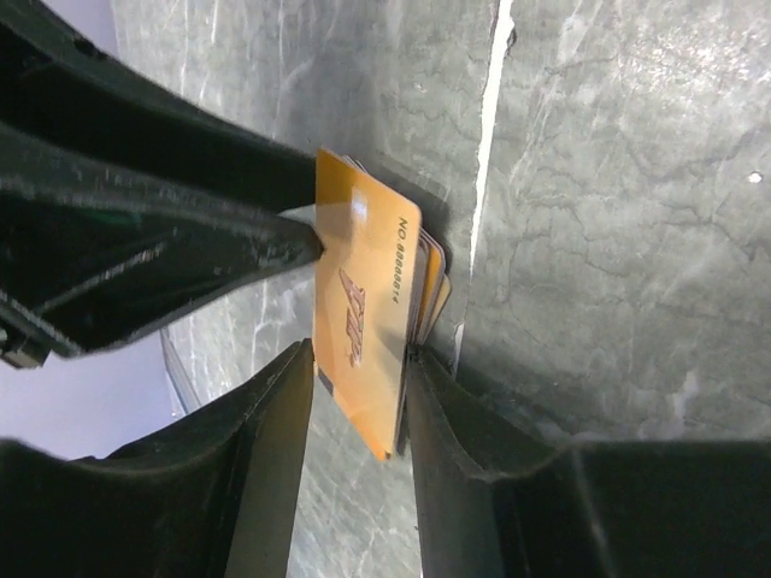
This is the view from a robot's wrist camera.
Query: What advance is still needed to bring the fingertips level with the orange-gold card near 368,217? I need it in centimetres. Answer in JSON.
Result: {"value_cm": 2.6}
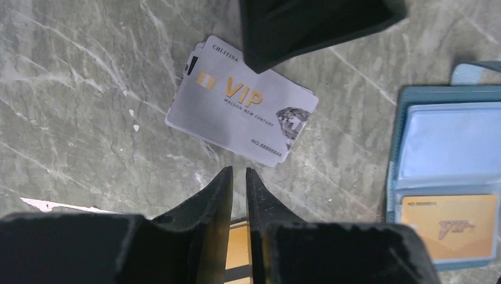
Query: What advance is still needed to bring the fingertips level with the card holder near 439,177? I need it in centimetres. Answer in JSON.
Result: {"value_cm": 2.8}
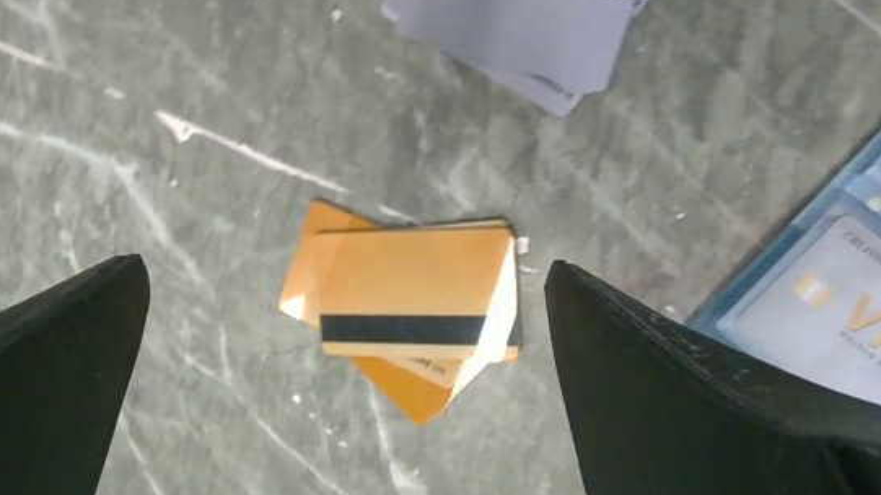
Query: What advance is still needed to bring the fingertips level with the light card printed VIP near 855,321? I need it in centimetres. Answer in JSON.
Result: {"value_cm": 3.9}
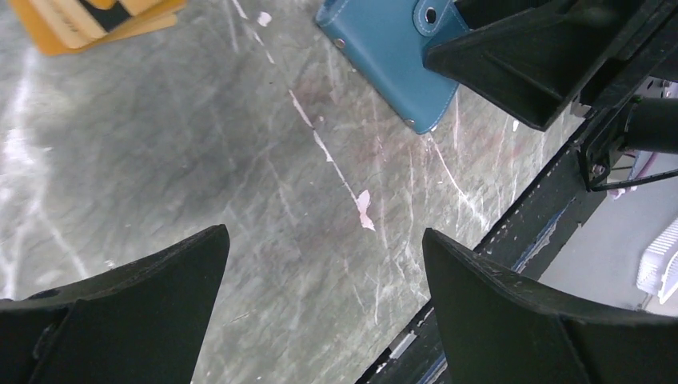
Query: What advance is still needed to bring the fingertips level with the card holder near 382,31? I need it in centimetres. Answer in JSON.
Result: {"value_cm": 11.6}
